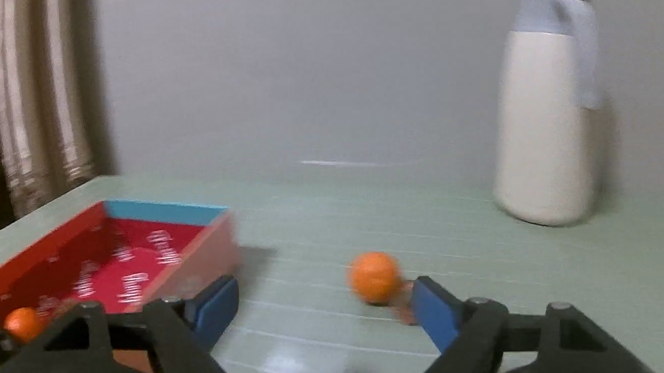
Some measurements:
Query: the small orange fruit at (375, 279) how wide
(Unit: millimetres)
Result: about 40 millimetres
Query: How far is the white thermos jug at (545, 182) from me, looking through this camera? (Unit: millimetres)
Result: about 356 millimetres
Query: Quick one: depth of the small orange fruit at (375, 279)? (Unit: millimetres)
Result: about 272 millimetres
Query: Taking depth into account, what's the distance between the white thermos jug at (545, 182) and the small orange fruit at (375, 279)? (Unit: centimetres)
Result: about 23.1 centimetres
